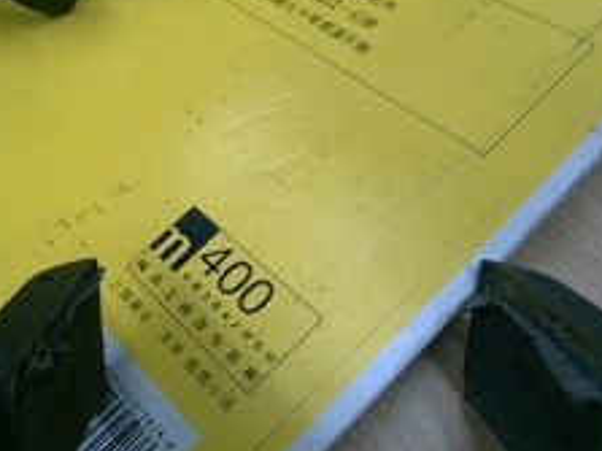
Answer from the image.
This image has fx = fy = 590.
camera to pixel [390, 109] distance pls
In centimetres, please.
10.8 centimetres
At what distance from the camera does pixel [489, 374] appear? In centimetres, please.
8.4 centimetres
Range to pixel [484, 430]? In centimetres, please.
10.6 centimetres
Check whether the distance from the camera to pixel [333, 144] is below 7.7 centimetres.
No
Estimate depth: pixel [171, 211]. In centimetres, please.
10.3 centimetres
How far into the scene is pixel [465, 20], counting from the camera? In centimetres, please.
11.6 centimetres
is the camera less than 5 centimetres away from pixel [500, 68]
No
